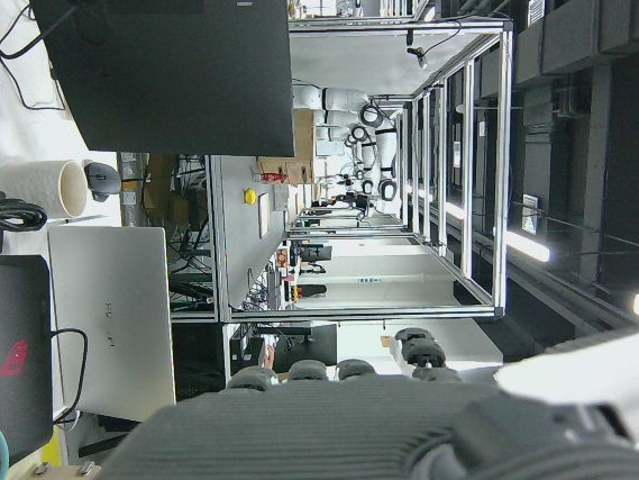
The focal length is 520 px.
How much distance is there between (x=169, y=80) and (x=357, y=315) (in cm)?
119.3

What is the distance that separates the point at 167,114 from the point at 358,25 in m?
1.03

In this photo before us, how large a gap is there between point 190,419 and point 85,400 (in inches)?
35.68

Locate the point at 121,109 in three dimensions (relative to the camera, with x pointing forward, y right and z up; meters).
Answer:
(0.755, -0.285, 0.188)

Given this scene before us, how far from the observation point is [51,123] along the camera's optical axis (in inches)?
31.52

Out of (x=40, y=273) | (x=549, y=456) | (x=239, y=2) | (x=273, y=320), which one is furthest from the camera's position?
(x=273, y=320)

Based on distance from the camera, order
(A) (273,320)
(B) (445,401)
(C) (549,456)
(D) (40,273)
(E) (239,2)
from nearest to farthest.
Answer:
(C) (549,456) → (B) (445,401) → (E) (239,2) → (D) (40,273) → (A) (273,320)

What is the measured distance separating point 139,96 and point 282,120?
0.660 feet

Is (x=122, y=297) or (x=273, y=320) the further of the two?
(x=273, y=320)

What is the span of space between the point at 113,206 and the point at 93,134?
0.21 m

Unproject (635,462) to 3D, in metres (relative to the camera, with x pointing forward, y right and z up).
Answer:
(0.069, 0.043, -0.030)

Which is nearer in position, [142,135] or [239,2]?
[239,2]

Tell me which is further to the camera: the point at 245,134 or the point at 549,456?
the point at 245,134

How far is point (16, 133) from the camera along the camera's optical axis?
73.8 centimetres

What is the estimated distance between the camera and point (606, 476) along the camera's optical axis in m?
0.07

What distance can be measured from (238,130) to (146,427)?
0.71 metres

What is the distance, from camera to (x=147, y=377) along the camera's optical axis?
862 mm

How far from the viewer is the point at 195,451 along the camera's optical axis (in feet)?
0.28

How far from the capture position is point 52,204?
2.310 ft

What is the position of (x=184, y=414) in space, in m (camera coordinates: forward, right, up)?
(0.097, -0.025, -0.032)

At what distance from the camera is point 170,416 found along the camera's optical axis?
0.318ft

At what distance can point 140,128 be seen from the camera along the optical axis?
2.561 feet

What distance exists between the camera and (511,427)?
0.08 m
